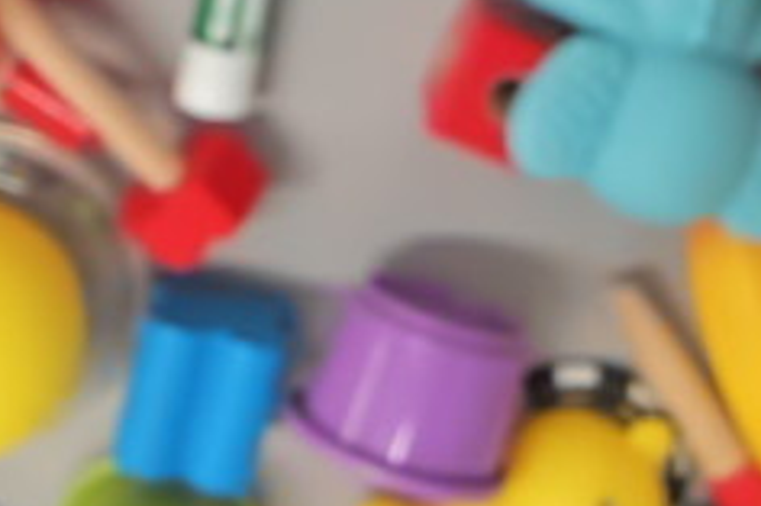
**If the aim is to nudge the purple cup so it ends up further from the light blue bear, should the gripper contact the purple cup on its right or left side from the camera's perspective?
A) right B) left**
A

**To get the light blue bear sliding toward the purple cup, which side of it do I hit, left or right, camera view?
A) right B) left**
A

